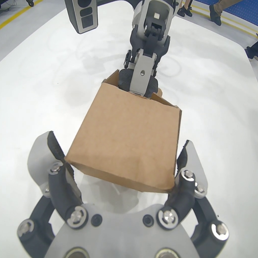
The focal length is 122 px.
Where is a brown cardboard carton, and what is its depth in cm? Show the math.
Position in the image: (131, 118)
Endpoints: (83, 120), (176, 156)
Size in pixels = sqrt((176 - 83)**2 + (156 - 120)**2) = 100 px
Actual size ~ 8.6 cm
Depth = focal length * actual size / size in pixels = 122 * 8.6 / 100 = 10.5 cm
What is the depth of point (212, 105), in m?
0.242
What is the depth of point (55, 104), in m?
0.190
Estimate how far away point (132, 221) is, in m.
0.058
